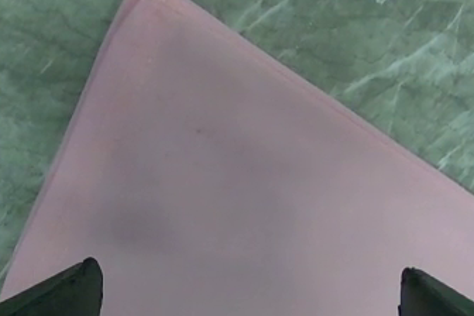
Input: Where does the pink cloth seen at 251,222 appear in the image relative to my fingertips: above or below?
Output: In the image, the pink cloth seen at 251,222 is above the fingertips.
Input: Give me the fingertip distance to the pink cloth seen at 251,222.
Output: From the fingertips, the distance to the pink cloth seen at 251,222 comes to 0.095 m.
